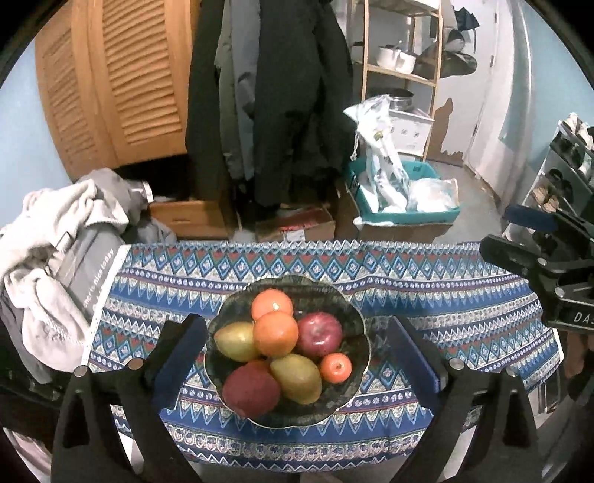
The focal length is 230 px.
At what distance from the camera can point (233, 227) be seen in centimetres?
94.5

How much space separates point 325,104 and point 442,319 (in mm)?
571

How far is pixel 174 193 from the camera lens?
825 mm

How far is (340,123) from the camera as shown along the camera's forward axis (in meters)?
0.532

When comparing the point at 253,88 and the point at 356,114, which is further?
the point at 356,114

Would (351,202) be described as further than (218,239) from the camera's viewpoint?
No

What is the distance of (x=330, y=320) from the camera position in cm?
31.5

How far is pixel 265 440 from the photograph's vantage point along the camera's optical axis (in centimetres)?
23.3

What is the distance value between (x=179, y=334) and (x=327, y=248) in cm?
38.3

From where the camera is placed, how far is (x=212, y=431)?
235 millimetres

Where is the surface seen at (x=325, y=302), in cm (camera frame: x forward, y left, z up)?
(35.9, -4.8, -8.5)

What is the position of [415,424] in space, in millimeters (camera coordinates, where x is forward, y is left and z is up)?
(225, -176, -255)

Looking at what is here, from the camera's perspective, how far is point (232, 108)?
0.454m

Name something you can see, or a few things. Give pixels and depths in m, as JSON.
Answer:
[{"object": "patterned tablecloth", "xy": [445, 297], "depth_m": 0.390}, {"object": "red apple", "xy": [320, 333], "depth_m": 0.300}, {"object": "small orange fruit", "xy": [336, 367], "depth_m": 0.272}, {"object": "wooden shelf", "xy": [401, 75], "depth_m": 0.548}, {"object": "dark red fruit", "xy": [250, 389], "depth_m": 0.222}, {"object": "dark scalloped bowl", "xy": [356, 327], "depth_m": 0.319}]

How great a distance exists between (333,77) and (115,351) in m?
0.779

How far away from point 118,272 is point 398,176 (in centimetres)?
75.9

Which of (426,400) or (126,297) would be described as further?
(126,297)

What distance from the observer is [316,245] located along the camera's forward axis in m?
0.452
